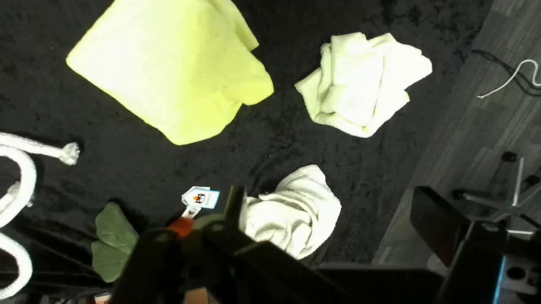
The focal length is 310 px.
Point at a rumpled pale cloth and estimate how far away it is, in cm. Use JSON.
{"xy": [363, 84], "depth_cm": 39.0}
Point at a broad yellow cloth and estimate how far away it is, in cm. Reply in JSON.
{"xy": [169, 71], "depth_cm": 34.4}
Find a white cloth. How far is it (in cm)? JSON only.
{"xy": [308, 202], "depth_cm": 46.3}
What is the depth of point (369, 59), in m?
0.388
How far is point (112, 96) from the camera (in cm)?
37.5
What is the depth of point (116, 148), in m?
0.406
